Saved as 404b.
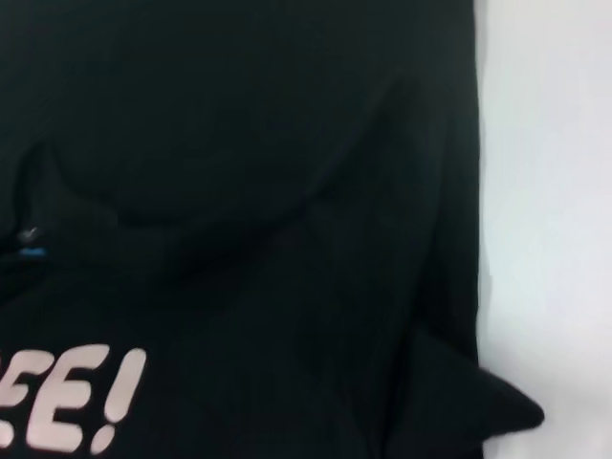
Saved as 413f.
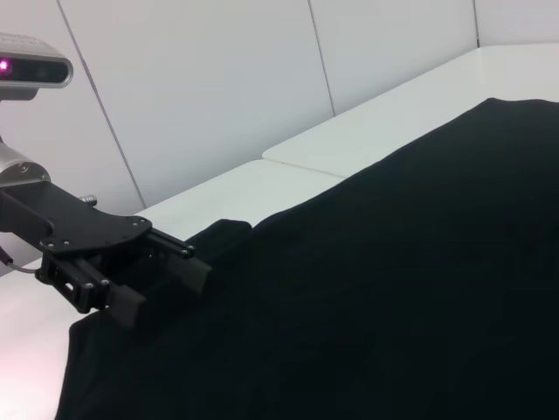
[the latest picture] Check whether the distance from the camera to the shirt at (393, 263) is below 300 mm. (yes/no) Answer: no
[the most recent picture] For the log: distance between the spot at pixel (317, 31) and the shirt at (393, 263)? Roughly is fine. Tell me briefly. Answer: About 609 mm, straight-line.
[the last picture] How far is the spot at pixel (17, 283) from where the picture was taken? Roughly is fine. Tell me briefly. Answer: Maybe 685 mm.
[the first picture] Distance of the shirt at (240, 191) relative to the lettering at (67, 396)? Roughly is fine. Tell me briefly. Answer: roughly 139 mm
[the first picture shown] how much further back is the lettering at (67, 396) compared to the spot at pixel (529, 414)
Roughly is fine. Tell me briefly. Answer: About 86 mm.
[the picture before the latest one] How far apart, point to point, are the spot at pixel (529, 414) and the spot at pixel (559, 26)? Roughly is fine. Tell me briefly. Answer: Just about 188 mm.
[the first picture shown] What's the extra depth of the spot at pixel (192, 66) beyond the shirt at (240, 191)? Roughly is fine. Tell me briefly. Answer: It's 71 mm deeper.
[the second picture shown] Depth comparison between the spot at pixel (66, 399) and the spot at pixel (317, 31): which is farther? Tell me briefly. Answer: Farther: the spot at pixel (317, 31)
